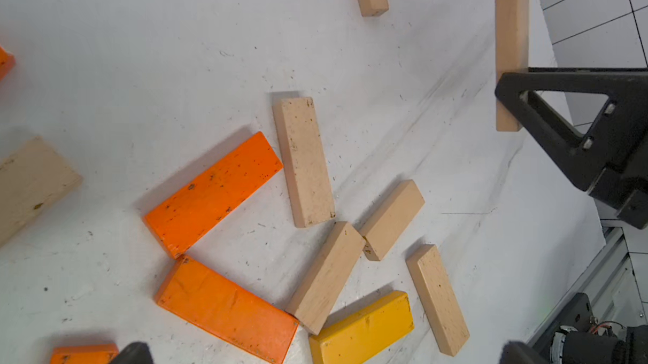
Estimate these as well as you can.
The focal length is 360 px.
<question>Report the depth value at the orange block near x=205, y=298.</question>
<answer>0.212 m</answer>
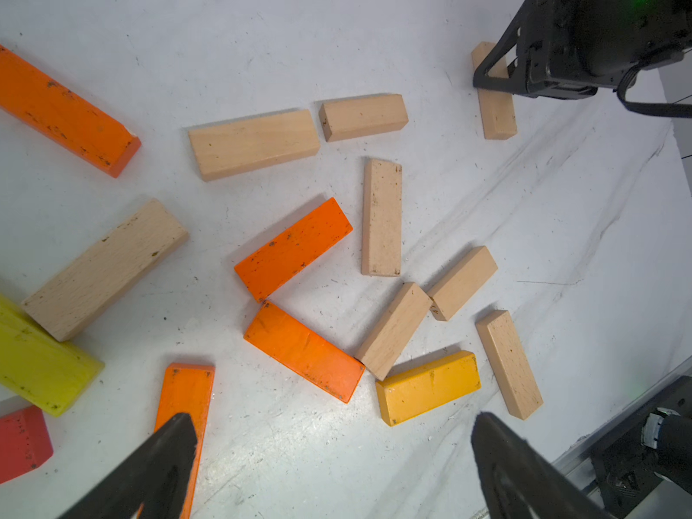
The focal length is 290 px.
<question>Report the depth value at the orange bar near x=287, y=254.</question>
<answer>0.208 m</answer>
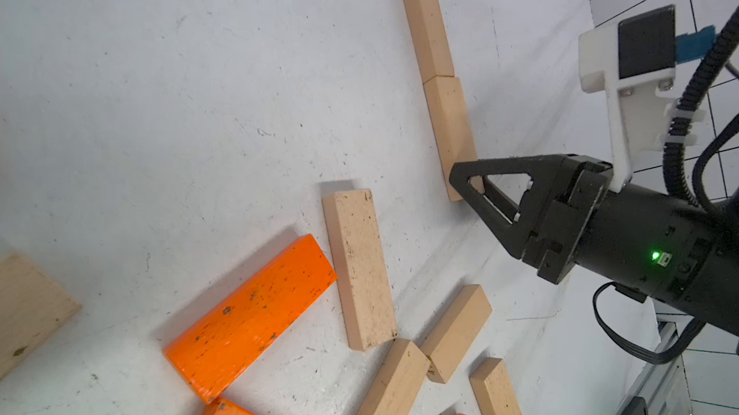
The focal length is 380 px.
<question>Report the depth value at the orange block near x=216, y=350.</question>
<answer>0.171 m</answer>
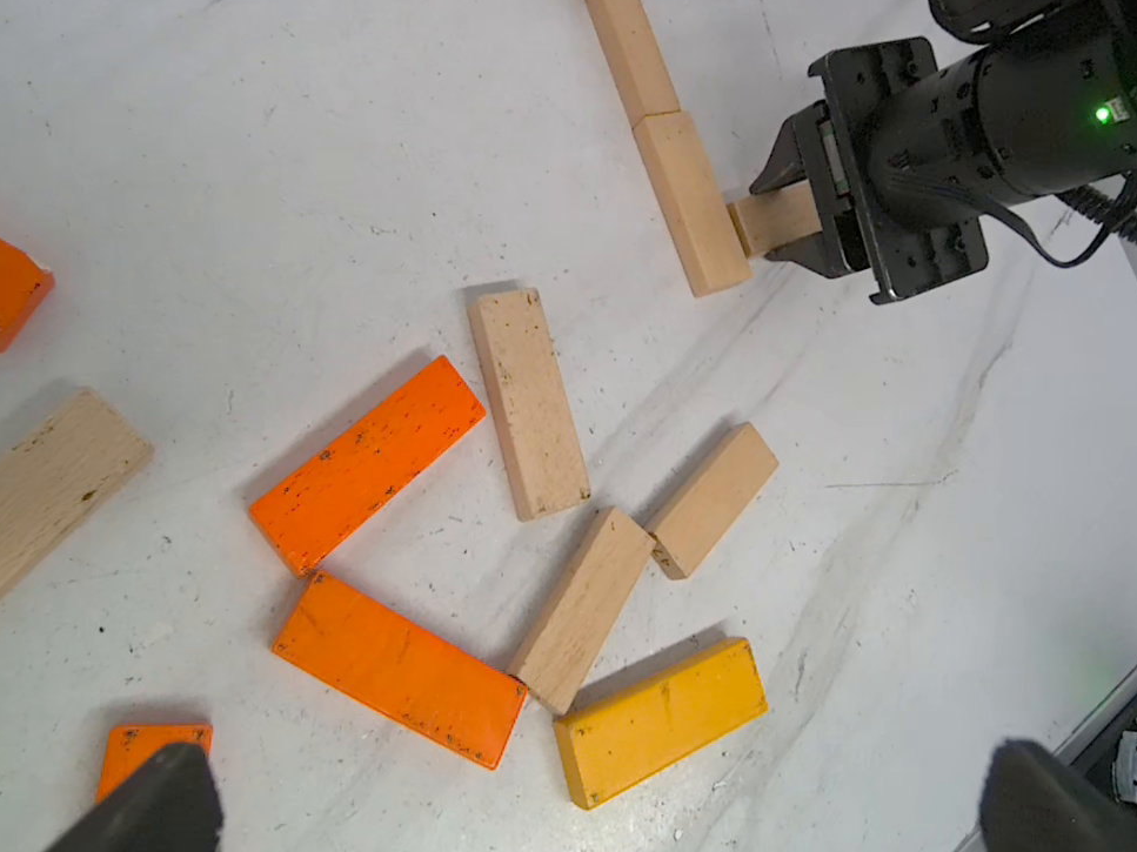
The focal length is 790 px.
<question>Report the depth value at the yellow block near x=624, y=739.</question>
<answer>0.305 m</answer>
